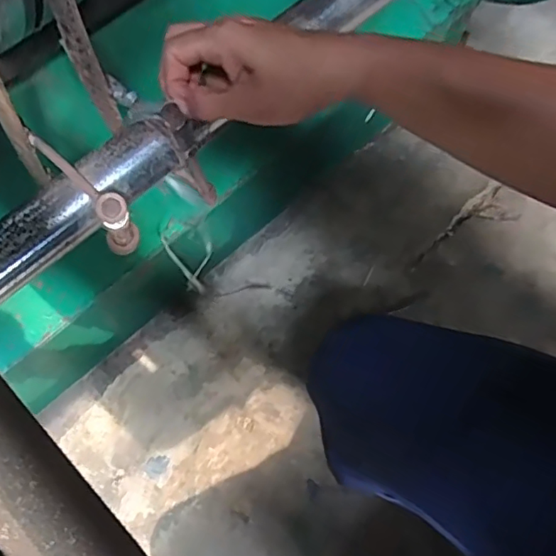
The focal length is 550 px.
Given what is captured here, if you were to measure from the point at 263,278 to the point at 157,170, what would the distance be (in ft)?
1.606

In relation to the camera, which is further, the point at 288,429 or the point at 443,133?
the point at 288,429

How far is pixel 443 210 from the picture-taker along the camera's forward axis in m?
1.056

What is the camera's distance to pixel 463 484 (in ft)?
1.598

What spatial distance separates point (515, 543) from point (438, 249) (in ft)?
1.901

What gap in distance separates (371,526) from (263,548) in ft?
0.511

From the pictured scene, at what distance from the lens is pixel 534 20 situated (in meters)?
1.241

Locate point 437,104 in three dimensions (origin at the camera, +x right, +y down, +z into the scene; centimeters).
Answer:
(10.8, -11.9, 41.9)

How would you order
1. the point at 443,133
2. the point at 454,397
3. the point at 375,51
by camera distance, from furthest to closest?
the point at 454,397 → the point at 443,133 → the point at 375,51

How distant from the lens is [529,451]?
47.5cm

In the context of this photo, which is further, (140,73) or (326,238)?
(326,238)

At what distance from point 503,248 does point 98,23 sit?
712 millimetres

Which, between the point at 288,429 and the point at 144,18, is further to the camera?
the point at 288,429

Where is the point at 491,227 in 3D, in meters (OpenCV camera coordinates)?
(0.353, -0.078, 0.994)

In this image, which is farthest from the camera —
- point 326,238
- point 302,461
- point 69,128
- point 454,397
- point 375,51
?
point 326,238

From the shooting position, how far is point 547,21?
124.2cm

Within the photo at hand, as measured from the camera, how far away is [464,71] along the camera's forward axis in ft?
1.339

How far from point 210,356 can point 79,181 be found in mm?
490

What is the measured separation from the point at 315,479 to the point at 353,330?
0.308m

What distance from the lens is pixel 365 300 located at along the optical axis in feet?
3.004

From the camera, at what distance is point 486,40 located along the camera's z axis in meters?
1.279

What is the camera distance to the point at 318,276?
36.64 inches

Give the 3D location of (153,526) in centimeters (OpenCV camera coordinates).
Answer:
(-17.6, 35.2, 72.7)
